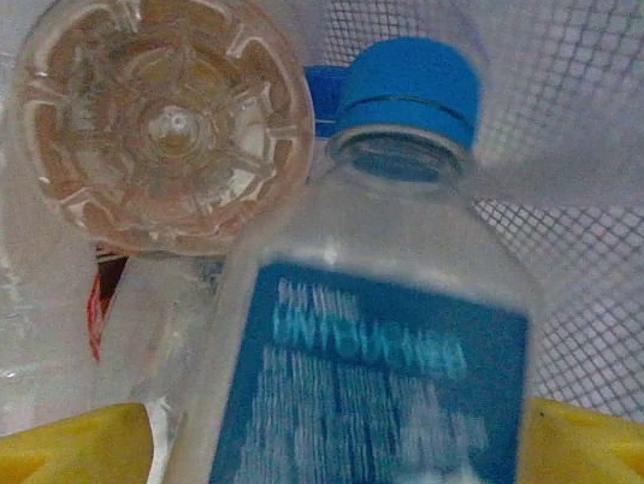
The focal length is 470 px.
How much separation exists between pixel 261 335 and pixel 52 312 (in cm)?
26.5

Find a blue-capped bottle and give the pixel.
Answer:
[358, 353]

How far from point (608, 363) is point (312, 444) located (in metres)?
0.337

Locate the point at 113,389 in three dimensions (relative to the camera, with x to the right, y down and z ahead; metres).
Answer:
(-0.133, 0.094, 0.299)

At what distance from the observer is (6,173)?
0.909ft

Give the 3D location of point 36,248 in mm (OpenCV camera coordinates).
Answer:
(-175, 4, 287)

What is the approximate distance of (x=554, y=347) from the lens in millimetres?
386

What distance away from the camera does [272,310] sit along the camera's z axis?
8.1 centimetres

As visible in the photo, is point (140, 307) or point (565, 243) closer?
point (140, 307)

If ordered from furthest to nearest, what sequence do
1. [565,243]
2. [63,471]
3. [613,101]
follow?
[565,243] → [613,101] → [63,471]

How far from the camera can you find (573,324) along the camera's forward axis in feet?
1.195

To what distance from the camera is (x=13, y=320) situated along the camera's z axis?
0.287 m

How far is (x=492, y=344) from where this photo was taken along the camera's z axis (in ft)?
0.264

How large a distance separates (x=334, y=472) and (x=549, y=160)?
34.8 centimetres

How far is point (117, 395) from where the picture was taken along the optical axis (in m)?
0.299

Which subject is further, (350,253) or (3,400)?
(3,400)

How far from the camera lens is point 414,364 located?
77mm

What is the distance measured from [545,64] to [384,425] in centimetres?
34.1
